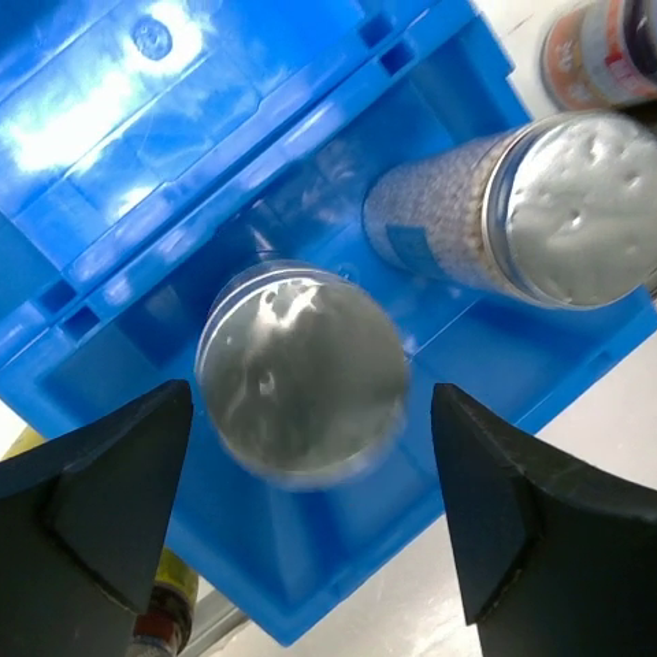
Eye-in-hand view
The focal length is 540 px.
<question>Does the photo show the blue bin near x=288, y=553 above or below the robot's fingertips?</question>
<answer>Below</answer>
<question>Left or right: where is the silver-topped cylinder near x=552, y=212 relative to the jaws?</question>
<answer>Right</answer>
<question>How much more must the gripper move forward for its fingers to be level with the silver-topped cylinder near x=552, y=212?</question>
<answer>~0.042 m</answer>
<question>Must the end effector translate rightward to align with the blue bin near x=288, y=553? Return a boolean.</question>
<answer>False</answer>
